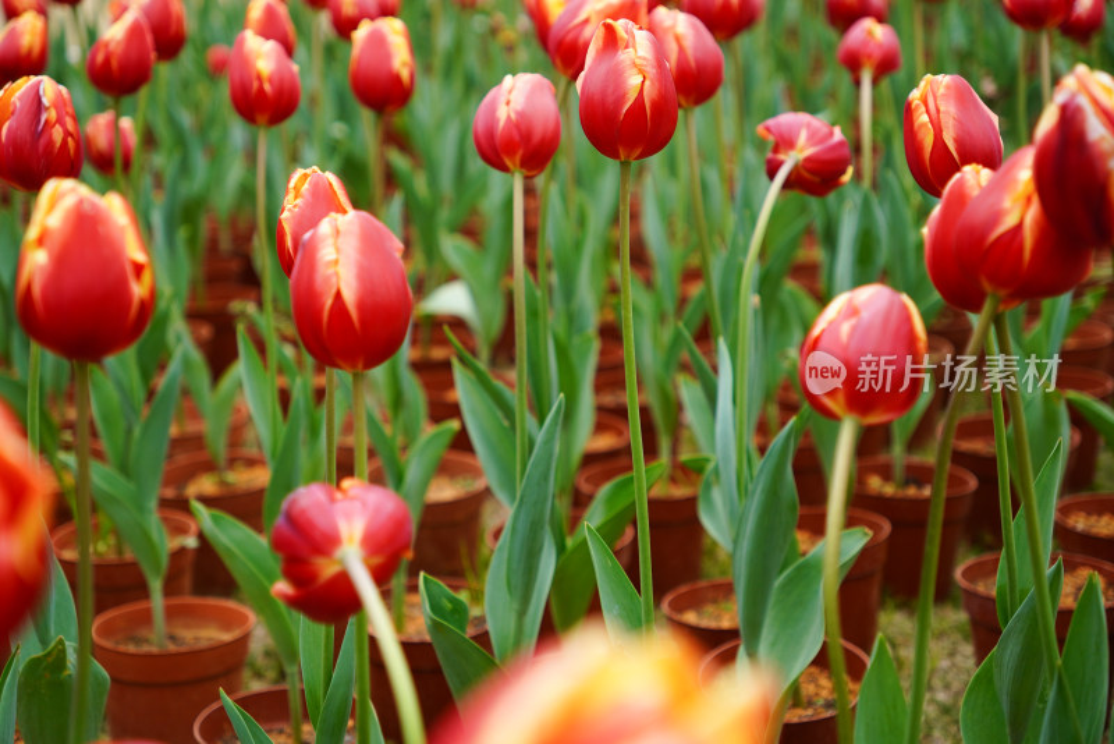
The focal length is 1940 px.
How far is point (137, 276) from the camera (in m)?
0.749
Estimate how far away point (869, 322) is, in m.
0.775
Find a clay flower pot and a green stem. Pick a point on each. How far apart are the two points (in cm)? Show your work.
Clay flower pot: at (126, 566), depth ≈ 144.8 cm
Green stem: at (631, 403), depth ≈ 95.9 cm
Difference across the image ≈ 38.2 cm
Depth difference = 144.8 − 95.9 = 48.9 cm
Distance = √(difference across the image² + depth difference²) = √(38.2² + 48.9²) = 62.1 cm
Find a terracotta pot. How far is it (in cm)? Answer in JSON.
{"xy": [222, 502], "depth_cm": 156.0}
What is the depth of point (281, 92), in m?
1.231
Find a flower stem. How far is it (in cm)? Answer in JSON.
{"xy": [747, 318], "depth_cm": 109.0}
